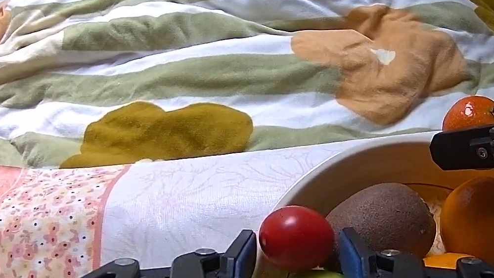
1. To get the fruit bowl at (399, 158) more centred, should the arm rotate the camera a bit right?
yes
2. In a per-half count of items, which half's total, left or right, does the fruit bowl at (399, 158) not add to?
left
